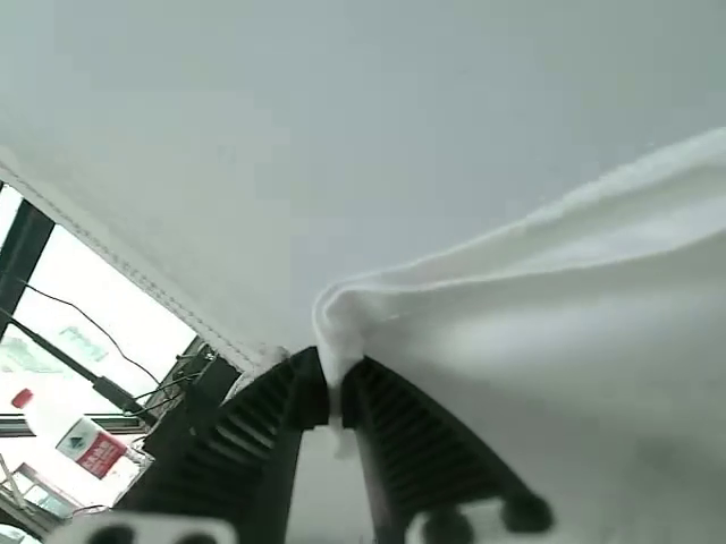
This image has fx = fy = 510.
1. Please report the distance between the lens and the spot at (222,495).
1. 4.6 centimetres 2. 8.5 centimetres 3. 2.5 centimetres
2.
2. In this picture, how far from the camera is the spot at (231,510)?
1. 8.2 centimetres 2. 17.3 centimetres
1.
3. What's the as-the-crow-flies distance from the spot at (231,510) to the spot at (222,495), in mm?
4 millimetres.
